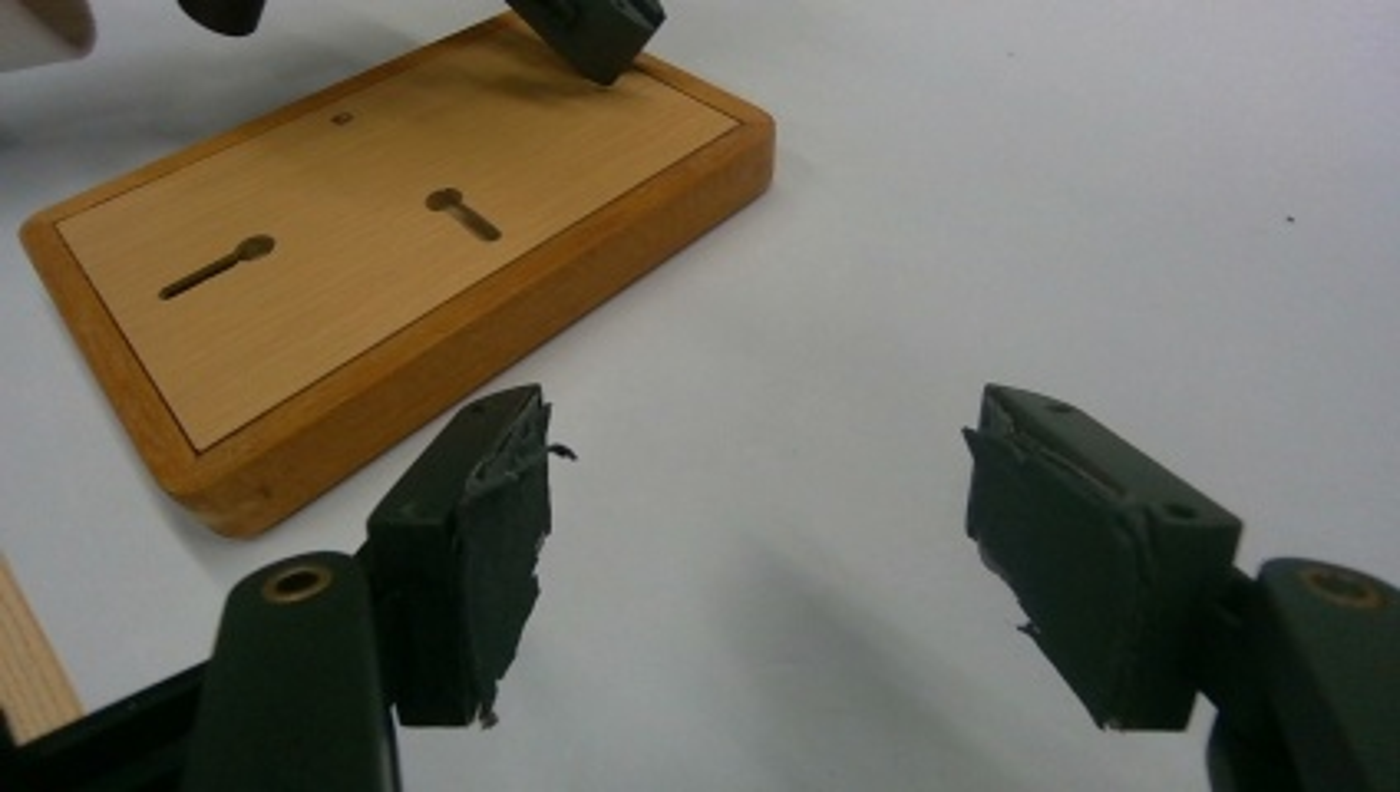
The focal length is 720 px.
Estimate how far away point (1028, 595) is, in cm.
8.4
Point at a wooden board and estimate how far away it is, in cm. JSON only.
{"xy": [378, 295], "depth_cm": 16.6}
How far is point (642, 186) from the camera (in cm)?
18.6
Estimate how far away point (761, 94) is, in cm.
25.0
